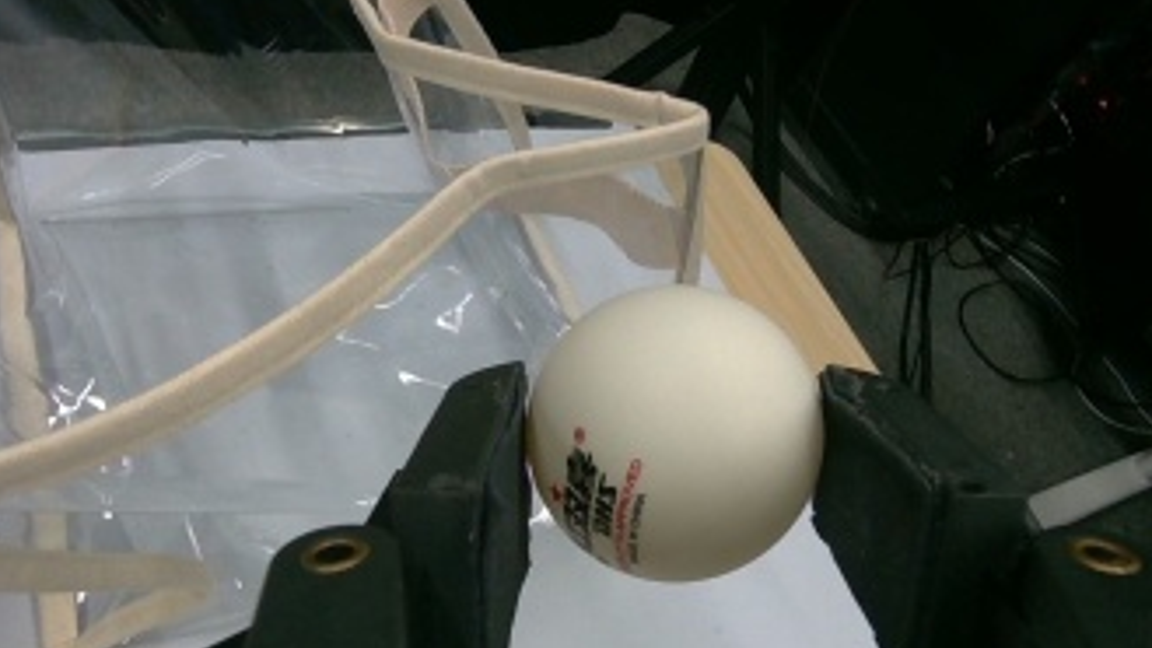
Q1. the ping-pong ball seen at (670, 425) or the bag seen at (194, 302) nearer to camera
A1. the ping-pong ball

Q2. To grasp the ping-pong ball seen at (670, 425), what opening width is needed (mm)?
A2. about 35 mm

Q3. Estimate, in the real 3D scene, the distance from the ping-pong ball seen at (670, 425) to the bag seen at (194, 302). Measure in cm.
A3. about 33.4 cm

